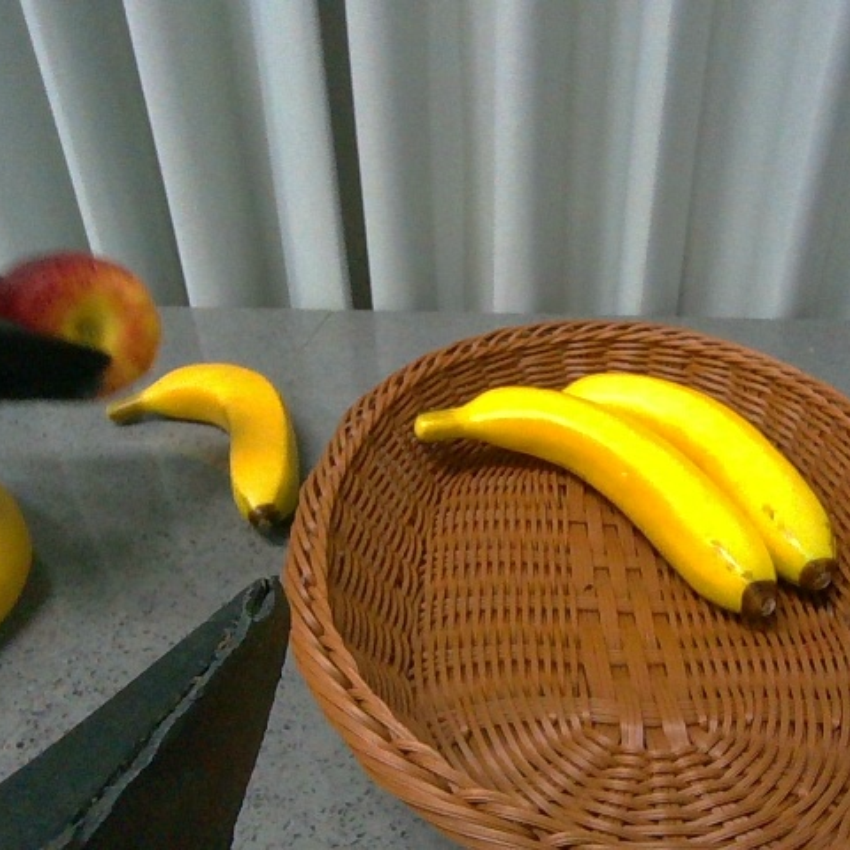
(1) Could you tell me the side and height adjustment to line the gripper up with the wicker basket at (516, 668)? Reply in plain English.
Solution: Translate 0 mm left and 144 mm down.
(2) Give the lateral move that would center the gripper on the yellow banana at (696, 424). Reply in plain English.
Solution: Roughly 95 mm right for the yellow banana at (696, 424).
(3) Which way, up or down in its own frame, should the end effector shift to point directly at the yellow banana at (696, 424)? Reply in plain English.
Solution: In the gripper's own frame, the vertical direction toward the yellow banana at (696, 424) is down.
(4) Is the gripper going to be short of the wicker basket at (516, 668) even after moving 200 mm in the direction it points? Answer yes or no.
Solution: no
